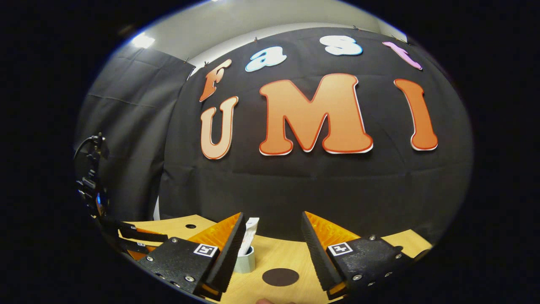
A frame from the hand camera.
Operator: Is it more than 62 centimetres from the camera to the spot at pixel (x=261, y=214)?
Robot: no
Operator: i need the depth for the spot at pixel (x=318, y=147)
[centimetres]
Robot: 36.6 centimetres
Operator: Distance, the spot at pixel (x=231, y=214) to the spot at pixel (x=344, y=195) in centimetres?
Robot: 45.5 centimetres
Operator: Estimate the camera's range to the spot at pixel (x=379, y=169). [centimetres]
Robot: 28.4 centimetres
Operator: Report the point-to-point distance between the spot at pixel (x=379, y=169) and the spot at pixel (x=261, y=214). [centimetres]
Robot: 43.3 centimetres
